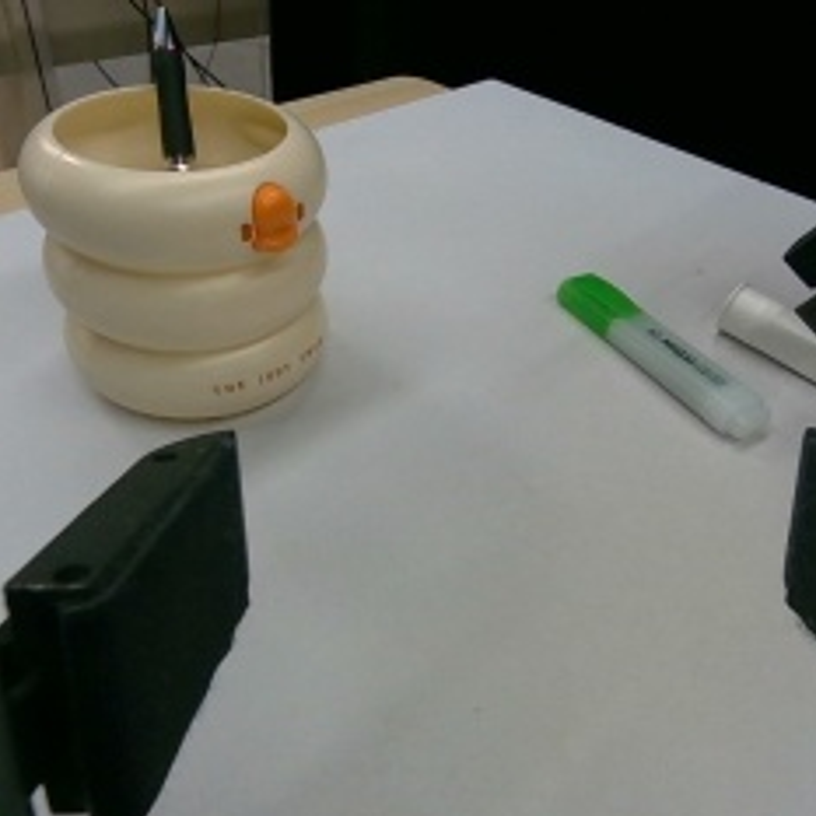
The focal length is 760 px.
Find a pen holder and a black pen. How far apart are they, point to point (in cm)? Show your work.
Pen holder: at (183, 253), depth ≈ 24.3 cm
Black pen: at (166, 61), depth ≈ 27.0 cm
Offset across the image ≈ 7.7 cm
Depth offset = 27.0 − 24.3 = 2.7 cm
Total distance = √(offset across the image² + depth offset²) = √(7.7² + 2.7²) = 8.2 cm
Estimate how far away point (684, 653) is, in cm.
23.9
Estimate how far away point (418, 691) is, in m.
0.220
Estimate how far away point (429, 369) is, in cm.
33.7
